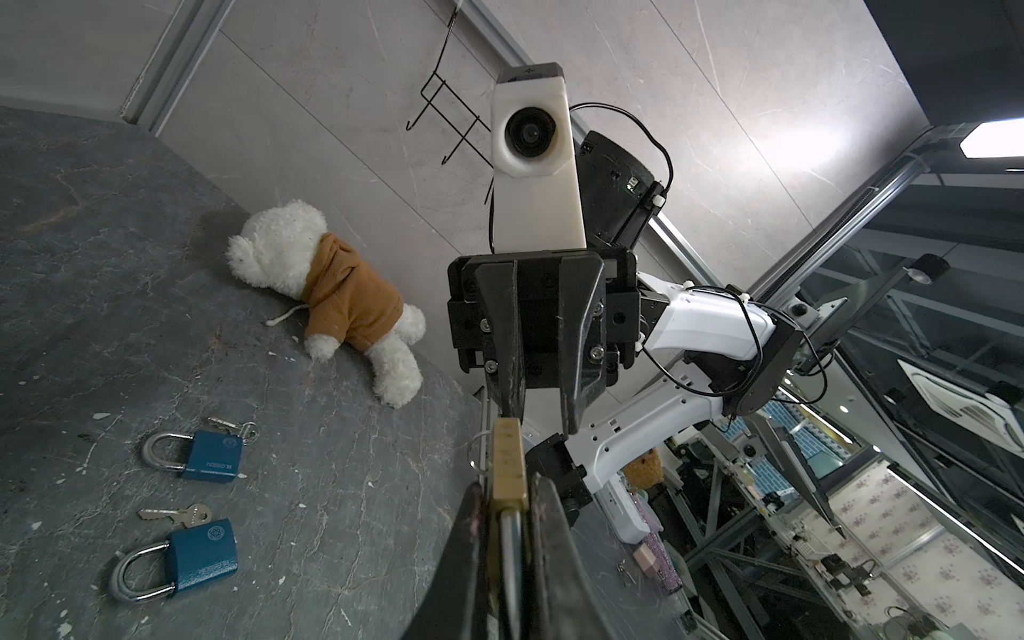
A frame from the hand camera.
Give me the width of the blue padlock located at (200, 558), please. About 1.3 inches.
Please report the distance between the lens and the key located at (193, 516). Roughly 10.5 inches from the viewpoint.
